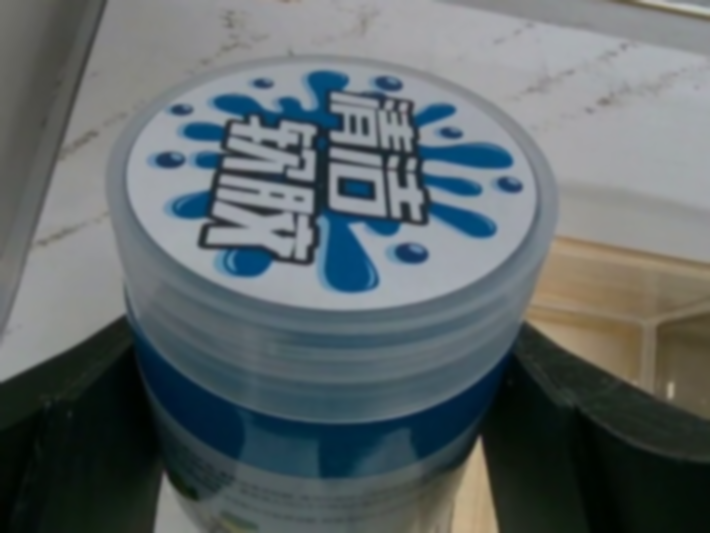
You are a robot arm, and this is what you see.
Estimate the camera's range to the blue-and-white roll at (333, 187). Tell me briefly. The distance between the lens and the blue-and-white roll at (333, 187) is 88 mm.
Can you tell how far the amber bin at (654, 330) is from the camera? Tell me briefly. The camera is separated from the amber bin at (654, 330) by 233 mm.
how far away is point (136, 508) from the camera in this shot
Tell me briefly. From where the picture was taken, point (136, 508) is about 114 mm away.
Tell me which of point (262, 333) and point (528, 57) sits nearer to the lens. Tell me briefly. Depth-wise, of point (262, 333) and point (528, 57), the nearer is point (262, 333).
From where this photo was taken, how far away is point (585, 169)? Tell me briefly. The depth of point (585, 169) is 250 mm.
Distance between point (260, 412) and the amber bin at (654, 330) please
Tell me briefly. Going straight from point (260, 412) to the amber bin at (654, 330) covers 193 mm.
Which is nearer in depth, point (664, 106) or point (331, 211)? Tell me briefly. Looking at point (664, 106) and point (331, 211), the camera sits closer to point (331, 211).
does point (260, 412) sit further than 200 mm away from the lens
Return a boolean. False
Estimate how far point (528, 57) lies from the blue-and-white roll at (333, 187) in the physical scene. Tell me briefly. The distance from the blue-and-white roll at (333, 187) to point (528, 57) is 200 mm.
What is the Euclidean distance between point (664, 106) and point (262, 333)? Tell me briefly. The Euclidean distance from point (664, 106) to point (262, 333) measures 240 mm.
